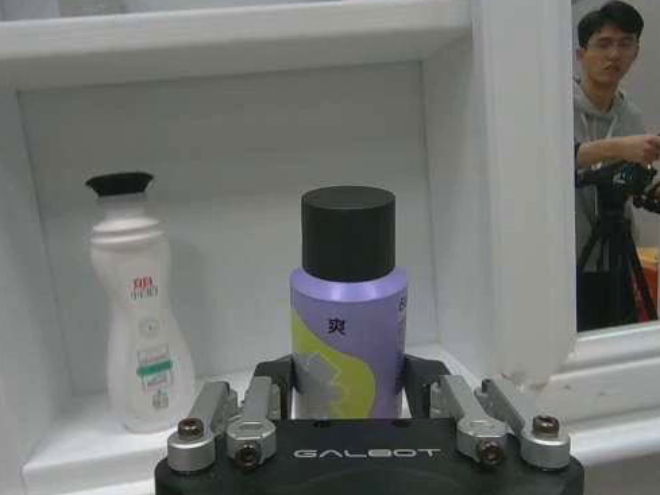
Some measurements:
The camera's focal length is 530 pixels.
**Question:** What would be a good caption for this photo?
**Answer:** A robot gripper reaches around a purple container at a white shelf.

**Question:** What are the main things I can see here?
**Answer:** Purple container, white bottle, white shelf, robot gripper, person, tripod

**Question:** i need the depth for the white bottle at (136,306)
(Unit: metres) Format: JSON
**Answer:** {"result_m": 0.295}

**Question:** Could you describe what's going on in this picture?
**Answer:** A black and silver robot gripper is positioned around a purple container with a black cap, in front of a white shelf. A white bottle with a dark top stands on the shelf to the left. On the right, a person in a grey hoodie can be seen beside a tripod, apparently in a mirror.

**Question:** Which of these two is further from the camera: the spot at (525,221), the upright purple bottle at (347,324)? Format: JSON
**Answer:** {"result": "spot at (525,221)"}

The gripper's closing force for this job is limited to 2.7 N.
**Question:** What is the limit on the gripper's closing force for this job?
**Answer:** The closing force is limited to 2.7 N.

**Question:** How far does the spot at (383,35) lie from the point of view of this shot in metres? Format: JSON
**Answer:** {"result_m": 0.284}

